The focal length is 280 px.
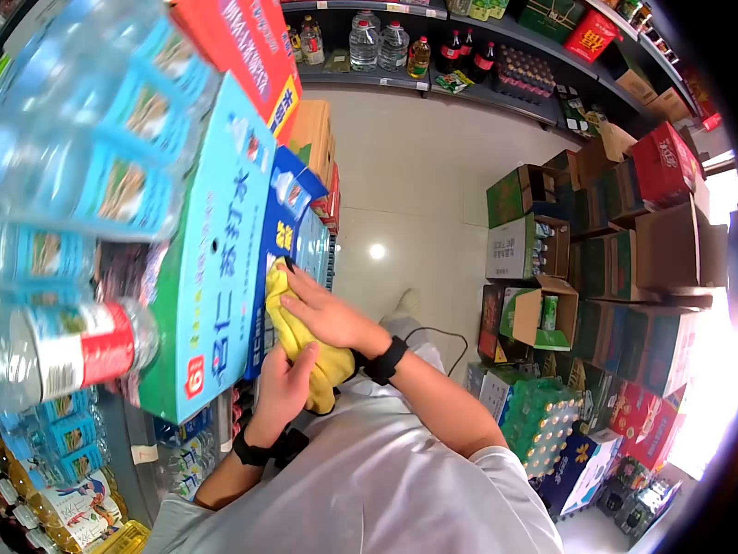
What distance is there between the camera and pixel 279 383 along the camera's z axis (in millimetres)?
307

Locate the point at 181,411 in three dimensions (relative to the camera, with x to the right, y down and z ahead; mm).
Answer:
(-164, 125, 194)

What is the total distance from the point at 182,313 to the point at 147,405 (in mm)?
111

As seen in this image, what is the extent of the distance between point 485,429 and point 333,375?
0.23m

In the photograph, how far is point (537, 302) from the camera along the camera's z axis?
0.89 metres

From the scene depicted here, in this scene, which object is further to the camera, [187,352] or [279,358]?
[279,358]

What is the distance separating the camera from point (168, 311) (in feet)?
0.63

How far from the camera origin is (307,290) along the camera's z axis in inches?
15.42

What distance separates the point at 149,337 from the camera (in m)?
0.18

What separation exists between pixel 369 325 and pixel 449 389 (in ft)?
0.47

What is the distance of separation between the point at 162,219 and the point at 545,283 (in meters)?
1.11

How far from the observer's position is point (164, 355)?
0.19 m

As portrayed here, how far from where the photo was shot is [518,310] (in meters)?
0.90

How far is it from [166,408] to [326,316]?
0.749 feet

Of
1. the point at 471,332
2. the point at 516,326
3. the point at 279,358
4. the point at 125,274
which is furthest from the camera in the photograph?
the point at 471,332

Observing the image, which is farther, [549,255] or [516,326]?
[549,255]

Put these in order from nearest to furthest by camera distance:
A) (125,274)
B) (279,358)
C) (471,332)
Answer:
(125,274) → (279,358) → (471,332)

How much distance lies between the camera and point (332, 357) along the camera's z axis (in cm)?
36.4

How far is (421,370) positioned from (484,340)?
1122 millimetres

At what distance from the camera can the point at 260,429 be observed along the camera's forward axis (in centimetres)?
29.2

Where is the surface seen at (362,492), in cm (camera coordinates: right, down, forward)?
(0.5, 21.2, 22.1)

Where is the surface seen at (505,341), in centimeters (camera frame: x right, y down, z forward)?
(65.8, 29.9, 121.1)
